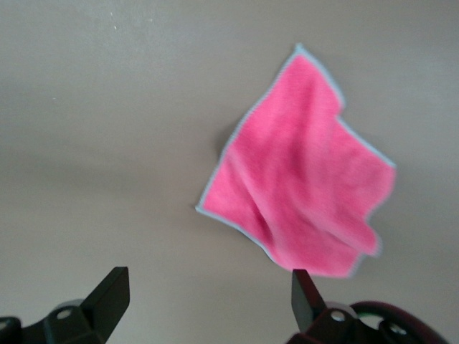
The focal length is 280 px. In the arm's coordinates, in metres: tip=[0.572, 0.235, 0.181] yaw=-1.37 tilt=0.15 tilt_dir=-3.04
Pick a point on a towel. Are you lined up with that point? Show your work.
Towel: at (298, 183)
Going straight down, the gripper lands at: (223, 182)
Gap right in the image ≈ 0.091 m
Gap up in the image ≈ 0.001 m
Image right, in the arm's axes = (cos(yaw), sin(yaw)) = (cos(-1.37), sin(-1.37)) = (0.199, -0.980)
Image up, in the arm's axes = (-sin(yaw), cos(yaw)) = (0.980, 0.199)
Move = gap right × image right + gap up × image up = 0.091 × (0.199, -0.980) + 0.001 × (0.980, 0.199) = (0.019, -0.089) m
Target = tip + move = (0.572, 0.235) + (0.019, -0.089) = (0.591, 0.146) m
Distance to move = √(0.019² + (-0.089)²) = 0.091 m
Lined up (within 0.02 m)? 0.091 ≥ 0.02, so no
